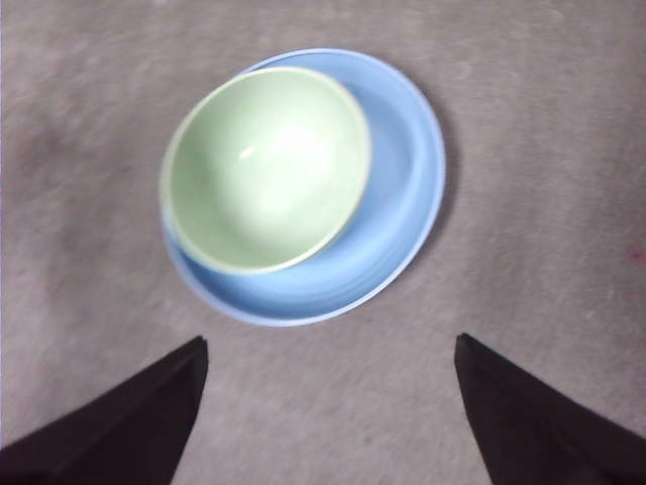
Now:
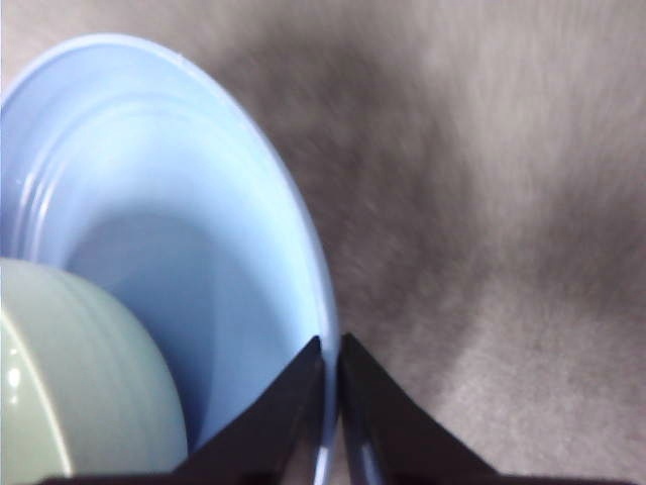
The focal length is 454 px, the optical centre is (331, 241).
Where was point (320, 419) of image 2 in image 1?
on the gripper
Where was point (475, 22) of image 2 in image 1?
[283, 31]
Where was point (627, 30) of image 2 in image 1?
[336, 37]
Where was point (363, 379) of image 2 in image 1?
on the gripper
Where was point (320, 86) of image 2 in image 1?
[212, 53]
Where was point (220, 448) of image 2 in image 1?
on the gripper
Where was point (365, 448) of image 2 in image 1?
on the gripper
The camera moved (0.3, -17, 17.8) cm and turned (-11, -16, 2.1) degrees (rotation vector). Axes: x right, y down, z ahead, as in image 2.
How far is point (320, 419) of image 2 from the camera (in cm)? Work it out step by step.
Same point in image 1: it moves with the camera, so can't triangulate
Estimated depth ≈ 10.7 cm
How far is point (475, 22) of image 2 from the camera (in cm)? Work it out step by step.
Same point in image 1: (283, 31)
Lens distortion: small
Without the rotation = (283, 31) rotated by (11, 16, -2.1) degrees = (403, -89)
Parallax in y = -89 - 22 = -111 px
Pixels from centre = -89 - 241 = -330 px
Depth = (focal length × move down - pixels from centre × move ahead) / parallax = (454 × (-17) - (-330) × 17.8) / (-111) = (-7718 - (-5874)) / (-111) = -1844 / (-111) = 16.6 cm
